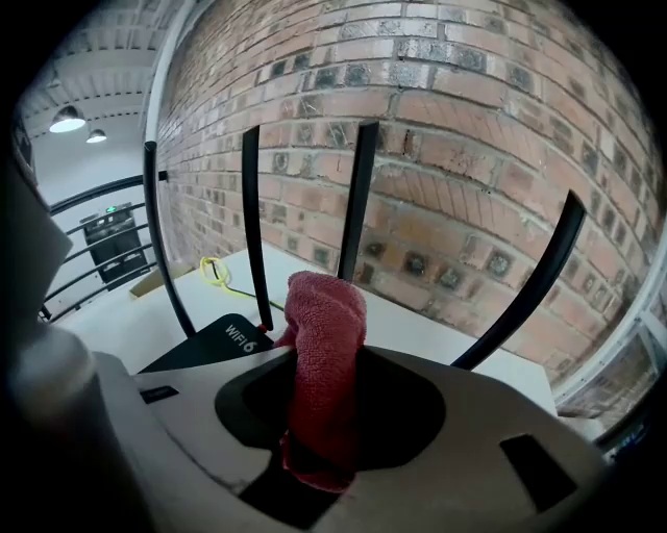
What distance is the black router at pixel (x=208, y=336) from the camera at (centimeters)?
Somewhere near 13.2 centimeters.
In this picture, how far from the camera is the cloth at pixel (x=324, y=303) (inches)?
Estimated at 3.7 inches.
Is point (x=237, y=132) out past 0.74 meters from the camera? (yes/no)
No.
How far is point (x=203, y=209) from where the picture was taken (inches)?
The camera is 23.2 inches from point (x=203, y=209).
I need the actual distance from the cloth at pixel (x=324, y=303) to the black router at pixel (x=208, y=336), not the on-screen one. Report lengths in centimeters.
I'd say 14.1 centimeters.
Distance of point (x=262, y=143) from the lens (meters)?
About 0.311 meters.
